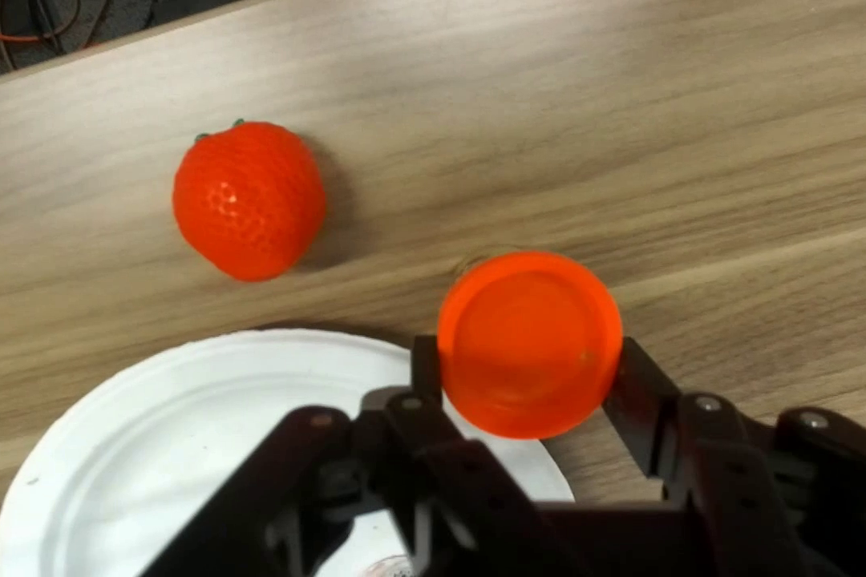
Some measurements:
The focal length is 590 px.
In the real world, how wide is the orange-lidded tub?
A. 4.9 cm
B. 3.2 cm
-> A.
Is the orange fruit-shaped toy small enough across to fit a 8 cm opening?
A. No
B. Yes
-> B.
